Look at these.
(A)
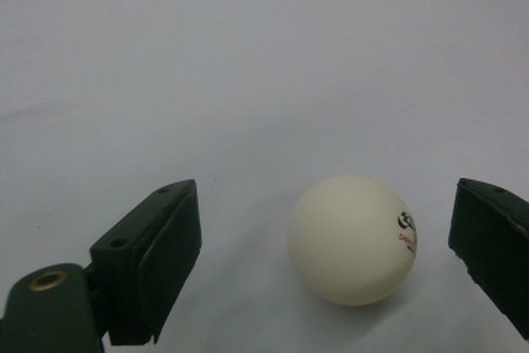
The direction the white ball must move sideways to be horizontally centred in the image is left.
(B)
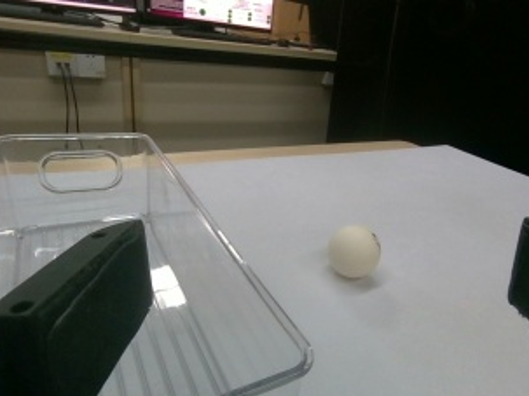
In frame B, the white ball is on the right.
